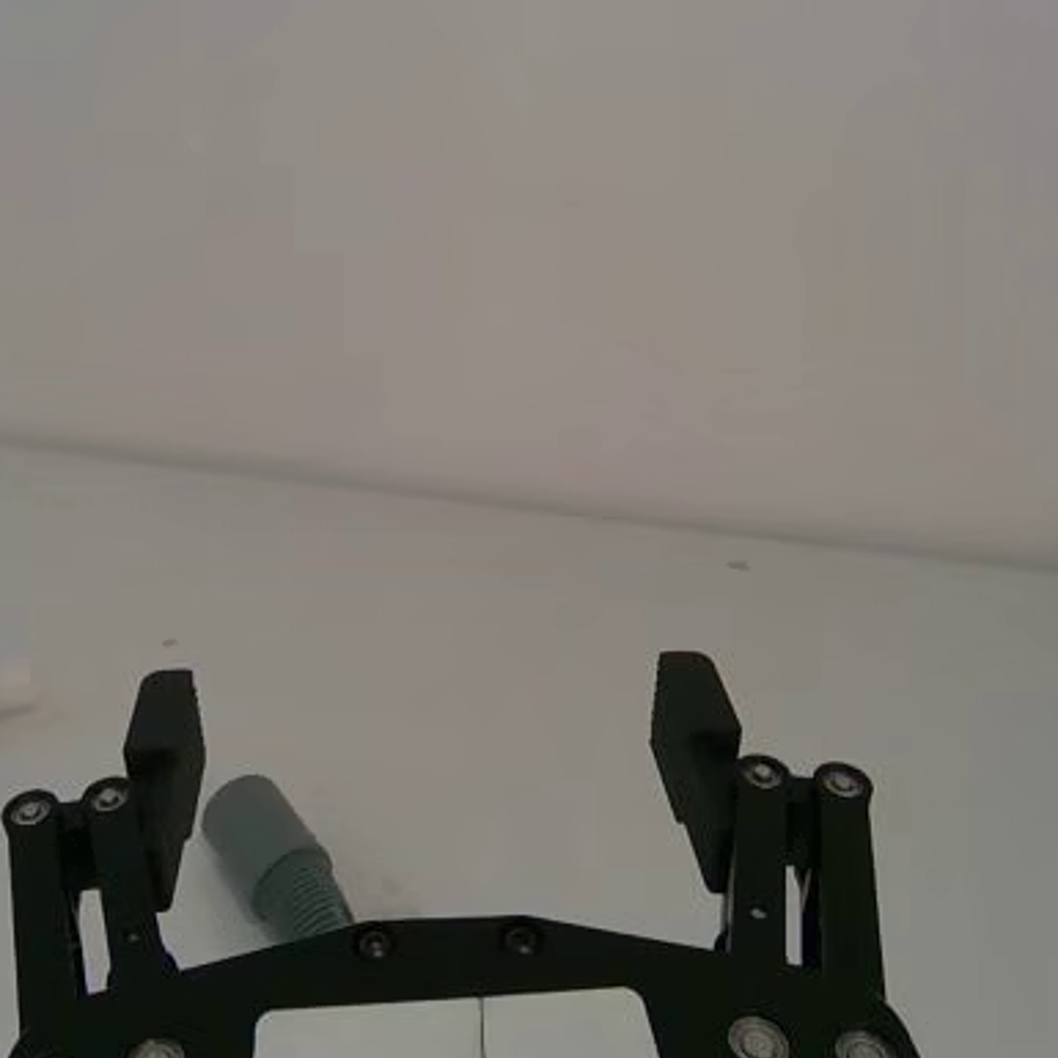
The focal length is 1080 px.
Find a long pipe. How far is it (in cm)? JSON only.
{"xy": [276, 853], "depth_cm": 31.7}
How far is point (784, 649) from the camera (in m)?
0.47
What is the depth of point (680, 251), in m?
0.52
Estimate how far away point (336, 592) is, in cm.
50.5
